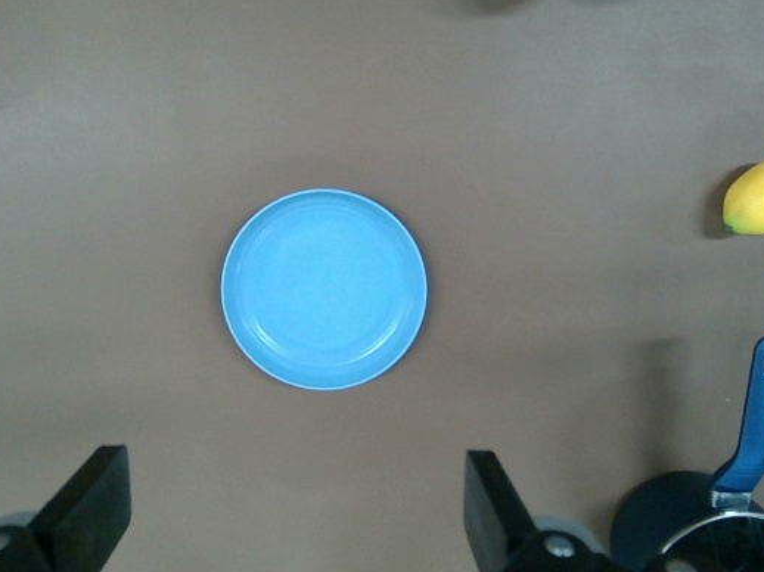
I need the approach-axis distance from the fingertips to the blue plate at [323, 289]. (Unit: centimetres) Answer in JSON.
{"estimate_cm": 40.0}
